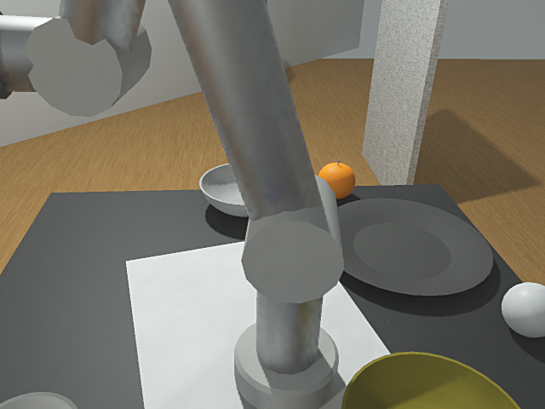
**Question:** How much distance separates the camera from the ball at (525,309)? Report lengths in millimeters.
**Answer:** 518 mm.

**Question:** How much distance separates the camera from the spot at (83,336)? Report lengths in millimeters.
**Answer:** 528 mm.

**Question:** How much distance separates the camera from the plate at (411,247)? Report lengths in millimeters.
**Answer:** 687 mm.

